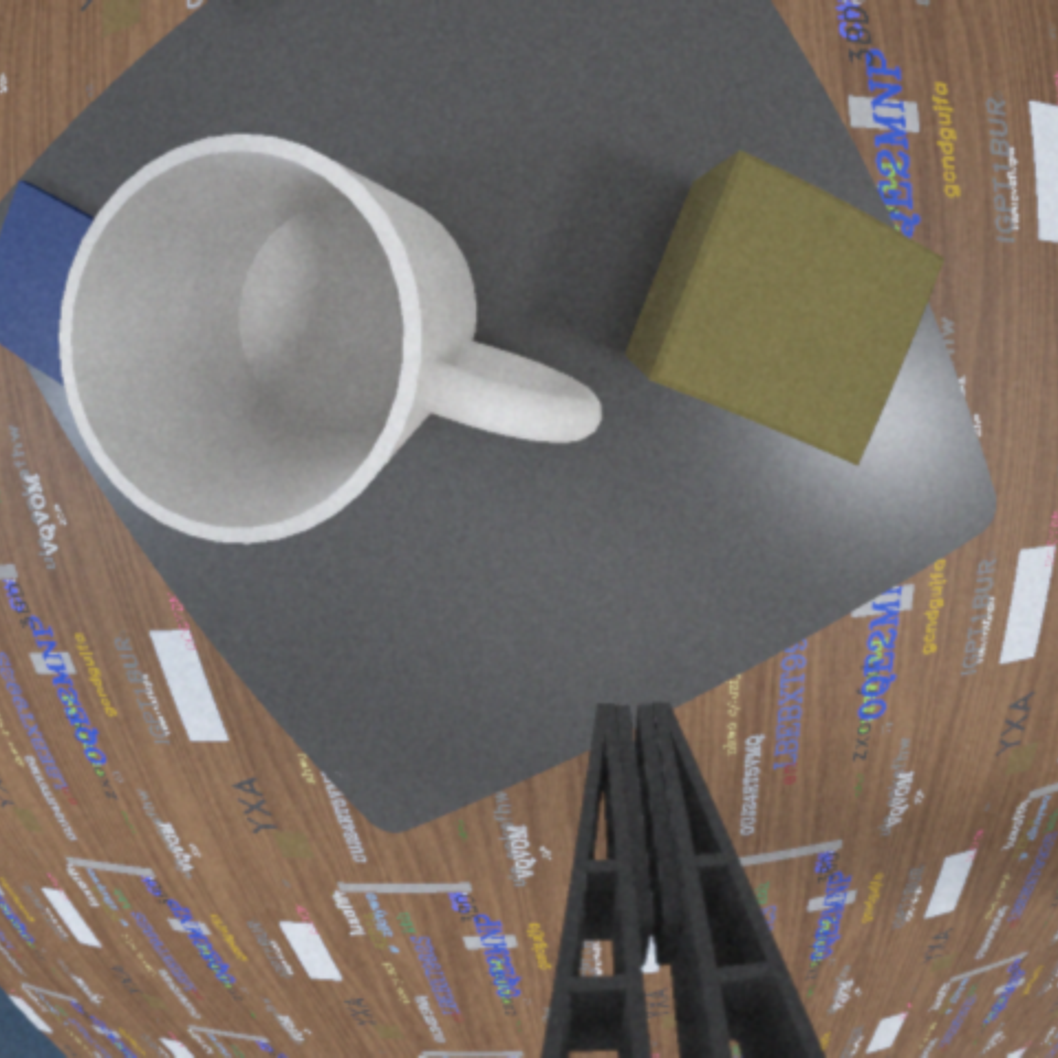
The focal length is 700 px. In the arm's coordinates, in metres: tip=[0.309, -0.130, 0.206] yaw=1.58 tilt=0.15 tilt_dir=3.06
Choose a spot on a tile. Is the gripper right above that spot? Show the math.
Tile: at (31, 276)
Going straight down, the gripper lands at: (589, 492)
Gap right in the picture ≈ -0.189 m
Gap up in the picture ≈ 0.084 m
Picture right, in the arm's axes = (cos(yaw), sin(yaw)) = (cos(1.58), sin(1.58)) = (-0.009, 1.000)
Picture up, in the arm's axes = (-sin(yaw), cos(yaw)) = (-1.000, -0.009)
Move = gap right × picture right + gap up × picture up = -0.189 × (-0.009, 1.000) + 0.084 × (-1.000, -0.009) = (-0.082, -0.190) m
New position = tip + move = (0.309, -0.130) + (-0.082, -0.190) = (0.227, -0.320) m
Length of the move = √((-0.082)² + (-0.190)²) = 0.207 m
Lined up (within 0.02 m)? 0.207 ≥ 0.02, so no
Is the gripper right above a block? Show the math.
Block: at (783, 305)
Going straight down, the gripper lands at: (589, 492)
Gap right in the picture ≈ 0.041 m
Gap up in the picture ≈ 0.061 m
Picture right, in the arm's axes = (cos(yaw), sin(yaw)) = (cos(1.58), sin(1.58)) = (-0.009, 1.000)
Picture up, in the arm's axes = (-sin(yaw), cos(yaw)) = (-1.000, -0.009)
Move = gap right × picture right + gap up × picture up = 0.041 × (-0.009, 1.000) + 0.061 × (-1.000, -0.009) = (-0.061, 0.040) m
New position = tip + move = (0.309, -0.130) + (-0.061, 0.040) = (0.248, -0.090) m
Length of the move = √((-0.061)² + 0.040²) = 0.073 m
Lined up (within 0.02 m)? 0.073 ≥ 0.02, so no
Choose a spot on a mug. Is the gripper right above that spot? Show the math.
Mug: at (278, 340)
Going straight down, the gripper lands at: (589, 492)
Gap right in the picture ≈ -0.094 m
Gap up in the picture ≈ 0.051 m
Picture right, in the arm's axes = (cos(yaw), sin(yaw)) = (cos(1.58), sin(1.58)) = (-0.009, 1.000)
Picture up, in the arm's axes = (-sin(yaw), cos(yaw)) = (-1.000, -0.009)
Move = gap right × picture right + gap up × picture up = -0.094 × (-0.009, 1.000) + 0.051 × (-1.000, -0.009) = (-0.050, -0.094) m
New position = tip + move = (0.309, -0.130) + (-0.050, -0.094) = (0.259, -0.224) m
Length of the move = √((-0.050)² + (-0.094)²) = 0.106 m
Lined up (within 0.02 m)? 0.106 ≥ 0.02, so no
